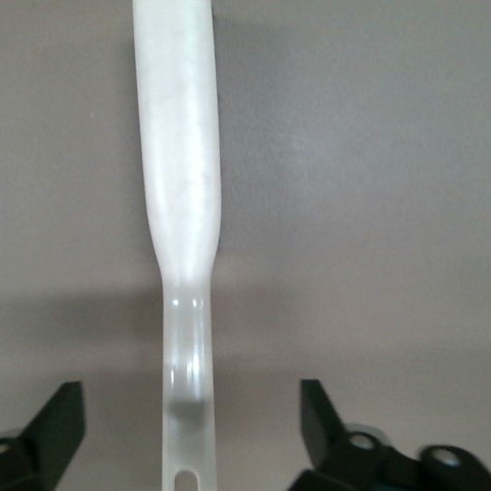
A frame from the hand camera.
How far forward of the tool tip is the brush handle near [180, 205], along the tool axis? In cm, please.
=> 3.6
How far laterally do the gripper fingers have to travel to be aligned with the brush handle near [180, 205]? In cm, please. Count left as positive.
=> +0.7
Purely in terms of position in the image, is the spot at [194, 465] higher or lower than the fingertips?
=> lower
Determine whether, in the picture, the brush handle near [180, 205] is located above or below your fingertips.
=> above
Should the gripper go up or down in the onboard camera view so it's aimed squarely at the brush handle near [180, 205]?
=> up
